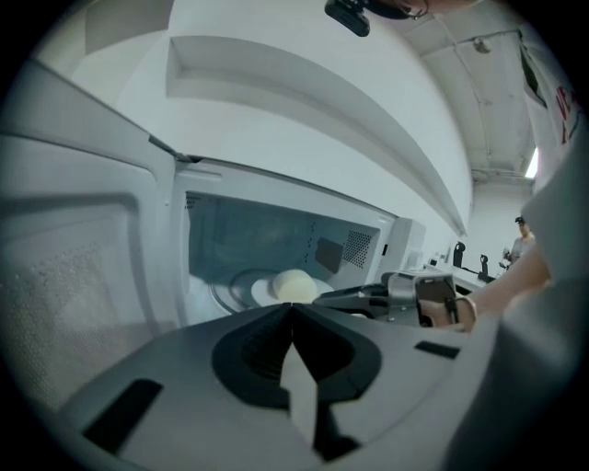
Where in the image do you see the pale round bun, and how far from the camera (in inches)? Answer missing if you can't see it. <295, 285>, 8.5 inches
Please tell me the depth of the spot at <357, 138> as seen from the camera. Somewhere near 21.0 inches.
